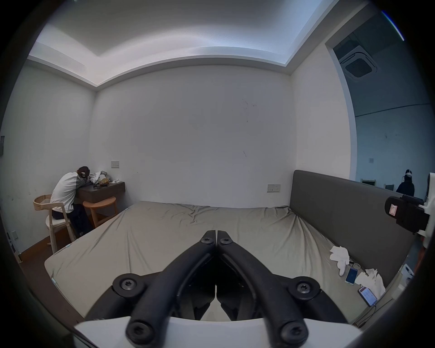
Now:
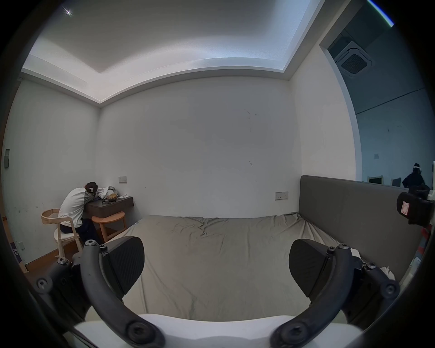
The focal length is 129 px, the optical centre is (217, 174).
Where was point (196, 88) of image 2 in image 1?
[194, 75]
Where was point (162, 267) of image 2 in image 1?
[150, 253]
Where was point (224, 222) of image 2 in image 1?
[215, 211]
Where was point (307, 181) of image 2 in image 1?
[301, 176]
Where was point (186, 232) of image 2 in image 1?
[176, 219]
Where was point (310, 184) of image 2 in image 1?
[303, 179]
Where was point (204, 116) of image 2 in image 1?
[201, 103]
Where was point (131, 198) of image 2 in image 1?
[123, 183]
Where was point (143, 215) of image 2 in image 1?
[135, 200]
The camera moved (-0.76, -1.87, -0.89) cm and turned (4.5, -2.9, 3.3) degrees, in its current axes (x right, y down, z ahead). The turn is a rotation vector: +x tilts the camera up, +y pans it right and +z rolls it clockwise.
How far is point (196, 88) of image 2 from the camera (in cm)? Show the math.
In image 1: (194, 75)
Lens distortion: too large to triangulate
Depth by eye ≈ 147.2 cm
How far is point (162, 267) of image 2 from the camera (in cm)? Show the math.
In image 1: (150, 253)
Lens distortion: too large to triangulate
Depth by eye ≈ 63.8 cm
